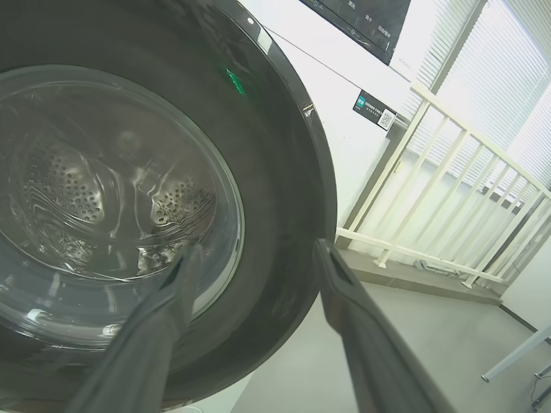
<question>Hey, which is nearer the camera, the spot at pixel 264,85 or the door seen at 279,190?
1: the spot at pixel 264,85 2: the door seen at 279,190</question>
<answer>1: the spot at pixel 264,85</answer>
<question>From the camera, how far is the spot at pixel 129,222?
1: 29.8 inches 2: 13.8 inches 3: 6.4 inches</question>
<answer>2: 13.8 inches</answer>
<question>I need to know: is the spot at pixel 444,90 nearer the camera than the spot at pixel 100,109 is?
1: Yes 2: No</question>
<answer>2: No</answer>
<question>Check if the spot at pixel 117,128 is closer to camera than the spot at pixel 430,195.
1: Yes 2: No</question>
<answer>1: Yes</answer>
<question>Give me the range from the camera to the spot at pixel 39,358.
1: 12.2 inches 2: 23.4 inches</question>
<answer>1: 12.2 inches</answer>
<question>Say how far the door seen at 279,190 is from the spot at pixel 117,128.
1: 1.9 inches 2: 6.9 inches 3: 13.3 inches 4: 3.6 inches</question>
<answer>2: 6.9 inches</answer>
